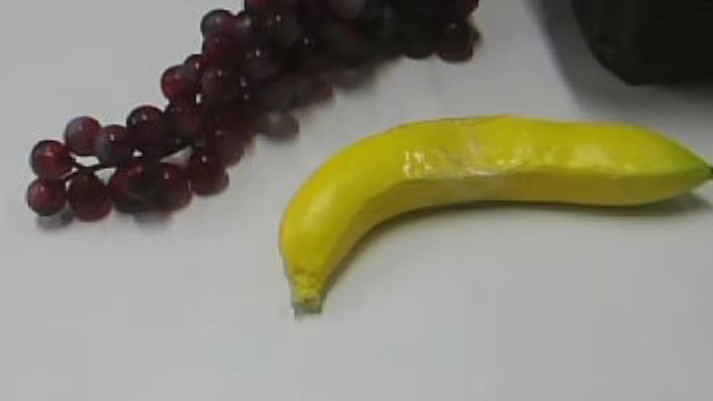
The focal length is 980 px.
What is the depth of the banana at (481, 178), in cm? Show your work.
True size ≈ 15.2 cm
Edges: (280, 243), (639, 128)
Size in pixels = √((639 − 280)² + (243 − 128)²) = 377 px
Depth = focal length × true size ÷ size in pixels = 980 × 15.2 ÷ 377 = 39.5 cm
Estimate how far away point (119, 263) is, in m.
0.417
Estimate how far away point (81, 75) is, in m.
0.496
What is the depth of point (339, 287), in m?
0.398
